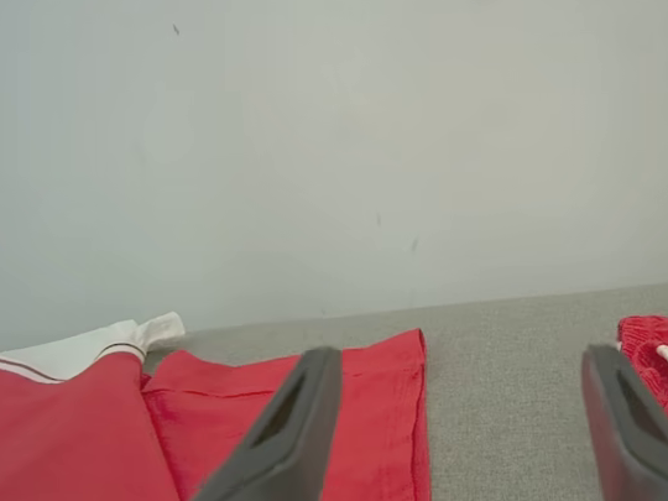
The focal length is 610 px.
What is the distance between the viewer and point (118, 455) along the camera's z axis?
360 millimetres

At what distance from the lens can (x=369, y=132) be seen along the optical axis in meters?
0.604

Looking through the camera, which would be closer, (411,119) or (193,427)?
(193,427)

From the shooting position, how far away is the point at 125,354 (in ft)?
1.538

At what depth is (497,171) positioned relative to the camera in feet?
1.915

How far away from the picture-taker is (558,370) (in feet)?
1.157

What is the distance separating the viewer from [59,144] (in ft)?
2.284

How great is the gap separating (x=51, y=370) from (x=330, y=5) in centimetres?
37.5

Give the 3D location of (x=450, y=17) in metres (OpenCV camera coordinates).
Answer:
(0.103, -0.206, 0.544)

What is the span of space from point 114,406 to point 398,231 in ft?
1.071

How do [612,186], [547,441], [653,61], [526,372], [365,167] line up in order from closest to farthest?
[547,441] → [526,372] → [653,61] → [612,186] → [365,167]

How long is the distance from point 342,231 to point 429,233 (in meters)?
0.092

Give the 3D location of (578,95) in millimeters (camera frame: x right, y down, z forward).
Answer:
(221, -144, 536)

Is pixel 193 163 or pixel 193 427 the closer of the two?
pixel 193 427

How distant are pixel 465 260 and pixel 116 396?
35.4 centimetres

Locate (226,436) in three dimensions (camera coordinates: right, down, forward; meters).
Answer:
(-0.061, 0.108, 0.369)

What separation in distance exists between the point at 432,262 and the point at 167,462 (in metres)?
0.355

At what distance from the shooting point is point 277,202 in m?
0.658

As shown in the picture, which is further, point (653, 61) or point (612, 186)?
point (612, 186)

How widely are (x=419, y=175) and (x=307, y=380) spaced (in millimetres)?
525

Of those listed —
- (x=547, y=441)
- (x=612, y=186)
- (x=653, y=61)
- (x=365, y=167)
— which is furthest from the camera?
(x=365, y=167)

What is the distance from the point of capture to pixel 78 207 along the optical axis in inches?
28.38

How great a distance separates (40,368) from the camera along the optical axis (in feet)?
1.653
